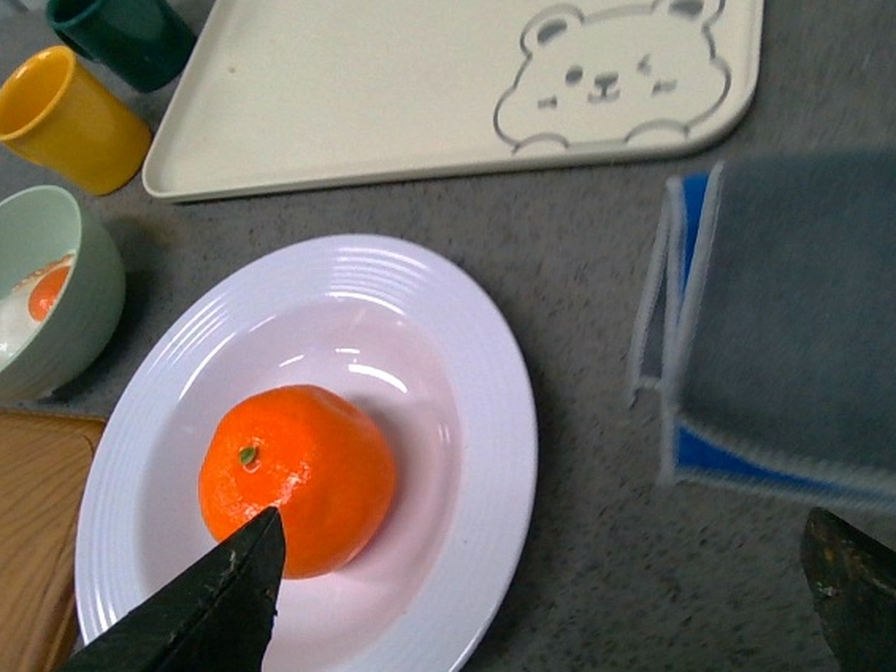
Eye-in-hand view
[request] How far does the TCP still need to travel forward to reach the level of the plate @ column 486, row 425?
[reply] roughly 11.8 cm
